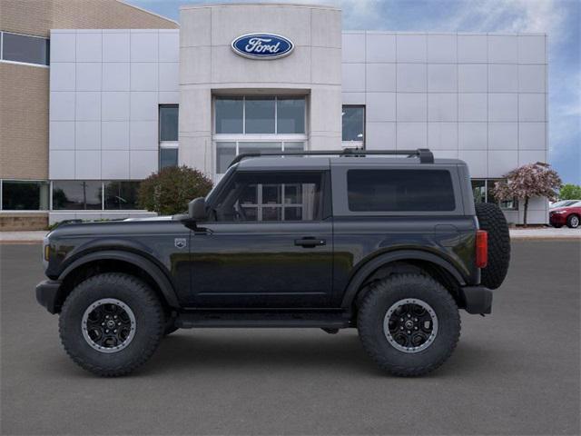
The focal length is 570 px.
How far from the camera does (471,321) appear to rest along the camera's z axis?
25.6 feet

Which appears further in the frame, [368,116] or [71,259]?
[368,116]

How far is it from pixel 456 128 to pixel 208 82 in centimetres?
1381

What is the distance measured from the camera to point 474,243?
516 cm

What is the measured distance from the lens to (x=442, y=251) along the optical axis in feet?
17.0

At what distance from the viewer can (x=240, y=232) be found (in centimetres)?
521

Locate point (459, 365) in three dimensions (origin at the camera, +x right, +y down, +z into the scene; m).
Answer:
(1.65, 1.43, 5.50)

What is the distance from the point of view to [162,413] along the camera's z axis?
414cm

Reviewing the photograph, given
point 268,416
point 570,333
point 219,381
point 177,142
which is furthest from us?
point 177,142

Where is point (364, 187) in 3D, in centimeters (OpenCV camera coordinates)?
(70, -29, 537)

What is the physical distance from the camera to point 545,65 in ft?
104

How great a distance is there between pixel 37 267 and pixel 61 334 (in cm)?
998

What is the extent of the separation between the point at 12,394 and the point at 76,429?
111cm

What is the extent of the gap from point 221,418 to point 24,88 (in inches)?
1222

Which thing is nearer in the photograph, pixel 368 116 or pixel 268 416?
pixel 268 416

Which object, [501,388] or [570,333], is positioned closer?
[501,388]

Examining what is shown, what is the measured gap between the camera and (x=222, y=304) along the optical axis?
5.23m

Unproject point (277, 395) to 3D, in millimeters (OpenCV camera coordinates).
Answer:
(-106, 1432, 4559)

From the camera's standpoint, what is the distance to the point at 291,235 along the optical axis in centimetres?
518

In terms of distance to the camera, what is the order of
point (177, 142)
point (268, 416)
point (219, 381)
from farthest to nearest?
point (177, 142)
point (219, 381)
point (268, 416)

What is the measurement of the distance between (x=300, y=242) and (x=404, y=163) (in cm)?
128

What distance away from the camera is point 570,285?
432 inches

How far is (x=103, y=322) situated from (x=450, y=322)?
315 cm
